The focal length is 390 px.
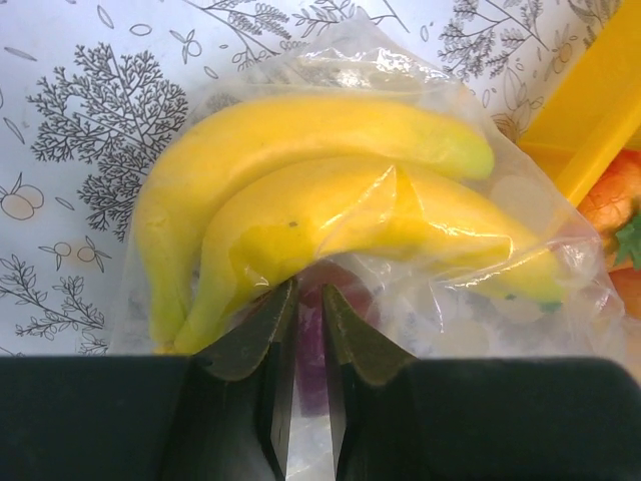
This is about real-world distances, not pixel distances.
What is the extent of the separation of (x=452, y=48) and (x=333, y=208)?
0.137m

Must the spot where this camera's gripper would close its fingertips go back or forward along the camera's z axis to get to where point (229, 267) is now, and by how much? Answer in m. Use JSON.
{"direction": "back", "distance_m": 0.023}

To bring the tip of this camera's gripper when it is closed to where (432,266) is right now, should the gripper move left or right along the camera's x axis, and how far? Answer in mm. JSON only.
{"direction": "right", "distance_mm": 47}

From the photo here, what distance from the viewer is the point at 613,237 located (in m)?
0.208

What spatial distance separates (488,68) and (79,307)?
0.794ft

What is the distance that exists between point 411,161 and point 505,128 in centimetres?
12.6

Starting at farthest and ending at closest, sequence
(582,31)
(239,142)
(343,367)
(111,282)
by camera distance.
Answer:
1. (582,31)
2. (111,282)
3. (239,142)
4. (343,367)

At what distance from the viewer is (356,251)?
14.1cm

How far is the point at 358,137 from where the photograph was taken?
0.466 feet

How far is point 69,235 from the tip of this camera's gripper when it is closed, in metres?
0.103

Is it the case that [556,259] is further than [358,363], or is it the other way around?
[556,259]

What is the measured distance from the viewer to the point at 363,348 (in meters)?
0.084

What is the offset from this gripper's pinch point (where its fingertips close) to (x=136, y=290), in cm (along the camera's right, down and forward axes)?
(-7.9, 0.3, 3.0)

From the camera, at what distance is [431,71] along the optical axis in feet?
0.662

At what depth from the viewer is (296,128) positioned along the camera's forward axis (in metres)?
0.140

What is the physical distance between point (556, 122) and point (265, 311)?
21.2 centimetres

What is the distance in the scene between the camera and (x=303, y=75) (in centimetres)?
17.7

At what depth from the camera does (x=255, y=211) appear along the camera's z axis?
0.127 meters

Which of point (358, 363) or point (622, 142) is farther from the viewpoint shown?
point (622, 142)

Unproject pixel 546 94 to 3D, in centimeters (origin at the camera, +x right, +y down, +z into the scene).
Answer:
(14.5, -9.3, 24.1)

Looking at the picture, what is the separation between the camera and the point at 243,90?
171mm

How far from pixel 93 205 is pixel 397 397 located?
0.527 ft

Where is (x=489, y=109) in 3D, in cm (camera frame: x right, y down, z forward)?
(10.3, -7.8, 22.7)

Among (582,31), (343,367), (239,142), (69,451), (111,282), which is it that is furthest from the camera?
(582,31)

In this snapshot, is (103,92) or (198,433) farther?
(103,92)

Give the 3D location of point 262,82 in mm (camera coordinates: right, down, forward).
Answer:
(-22, -71, 172)
